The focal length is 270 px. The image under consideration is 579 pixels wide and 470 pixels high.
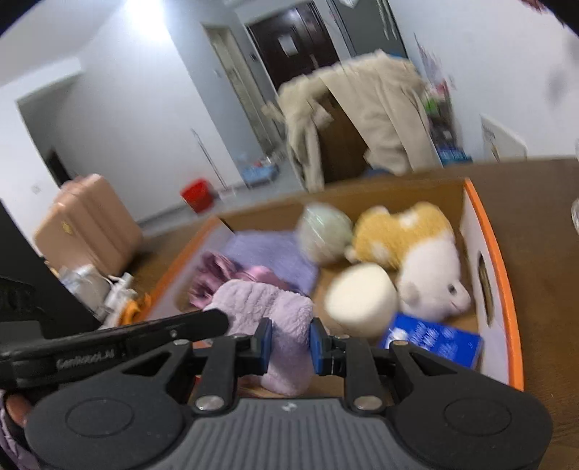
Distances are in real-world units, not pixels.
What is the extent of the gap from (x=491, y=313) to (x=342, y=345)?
5.13 inches

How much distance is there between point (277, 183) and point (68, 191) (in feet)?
7.596

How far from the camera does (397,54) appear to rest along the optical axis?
73.49 inches

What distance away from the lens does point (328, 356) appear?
0.098 metres

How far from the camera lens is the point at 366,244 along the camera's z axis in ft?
0.831

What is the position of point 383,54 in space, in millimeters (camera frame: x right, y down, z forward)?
(299, -673, 647)

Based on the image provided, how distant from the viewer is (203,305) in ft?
0.943

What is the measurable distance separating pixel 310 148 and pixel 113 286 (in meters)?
0.742

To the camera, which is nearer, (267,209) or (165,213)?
(267,209)

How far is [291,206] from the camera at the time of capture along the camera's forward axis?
0.318 meters

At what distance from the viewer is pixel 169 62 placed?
6.174ft

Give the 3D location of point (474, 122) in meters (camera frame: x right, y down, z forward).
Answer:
(0.941, -0.719, 1.015)

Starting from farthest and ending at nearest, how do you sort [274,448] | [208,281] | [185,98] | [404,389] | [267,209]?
[185,98]
[267,209]
[208,281]
[404,389]
[274,448]

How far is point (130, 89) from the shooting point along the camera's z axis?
2096 millimetres

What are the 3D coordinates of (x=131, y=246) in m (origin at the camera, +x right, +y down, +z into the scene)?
(-0.375, -0.035, 0.554)

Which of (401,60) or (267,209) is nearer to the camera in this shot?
(267,209)

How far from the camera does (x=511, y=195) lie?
272 millimetres

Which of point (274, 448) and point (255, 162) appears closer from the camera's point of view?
point (274, 448)

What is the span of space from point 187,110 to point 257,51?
7.477 feet

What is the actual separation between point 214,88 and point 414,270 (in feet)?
9.923

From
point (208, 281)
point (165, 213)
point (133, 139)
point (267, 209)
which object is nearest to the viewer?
point (208, 281)

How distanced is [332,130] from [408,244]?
0.769 m

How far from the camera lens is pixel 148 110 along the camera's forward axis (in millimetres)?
2277
